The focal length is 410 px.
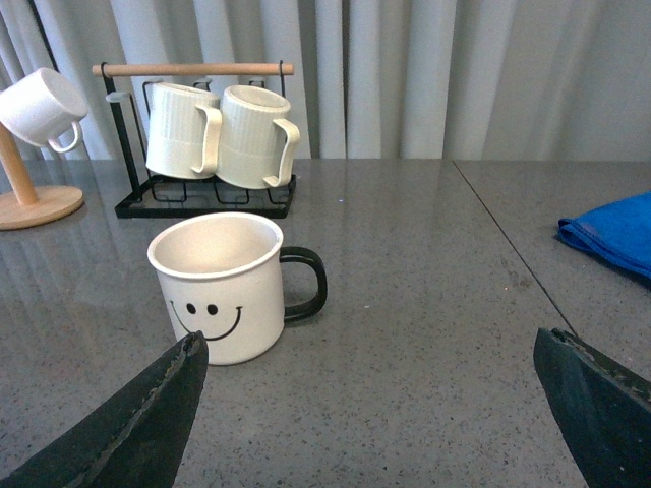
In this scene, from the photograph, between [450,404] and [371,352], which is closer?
[450,404]

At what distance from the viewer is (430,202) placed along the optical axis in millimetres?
564

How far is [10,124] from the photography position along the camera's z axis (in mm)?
472

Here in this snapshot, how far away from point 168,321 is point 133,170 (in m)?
0.30

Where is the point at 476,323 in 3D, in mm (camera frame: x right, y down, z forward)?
(128, 64, 343)

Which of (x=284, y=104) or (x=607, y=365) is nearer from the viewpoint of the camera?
(x=607, y=365)

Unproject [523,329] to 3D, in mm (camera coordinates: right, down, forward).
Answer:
(164, 67, 335)

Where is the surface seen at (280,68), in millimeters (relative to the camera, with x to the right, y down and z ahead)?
(-55, -217, 484)

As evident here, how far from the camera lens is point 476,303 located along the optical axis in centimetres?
36.6

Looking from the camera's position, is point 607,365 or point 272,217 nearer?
point 607,365

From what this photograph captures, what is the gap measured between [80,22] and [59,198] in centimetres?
31.0

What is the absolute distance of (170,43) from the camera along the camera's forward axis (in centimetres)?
66.9

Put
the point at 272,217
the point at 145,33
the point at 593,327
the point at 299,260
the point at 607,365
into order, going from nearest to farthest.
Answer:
the point at 607,365, the point at 299,260, the point at 593,327, the point at 272,217, the point at 145,33

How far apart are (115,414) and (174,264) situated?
25.1cm

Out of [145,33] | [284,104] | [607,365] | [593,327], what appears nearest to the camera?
[607,365]

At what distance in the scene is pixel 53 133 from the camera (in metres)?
0.50

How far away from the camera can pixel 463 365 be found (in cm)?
30.2

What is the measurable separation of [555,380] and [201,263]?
0.29 meters

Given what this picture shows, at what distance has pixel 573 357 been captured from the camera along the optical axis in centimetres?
8.5

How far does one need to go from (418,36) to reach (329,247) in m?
0.42

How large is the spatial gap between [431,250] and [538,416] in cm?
21.6

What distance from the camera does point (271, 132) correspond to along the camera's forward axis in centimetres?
44.7

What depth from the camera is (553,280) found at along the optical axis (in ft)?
1.30
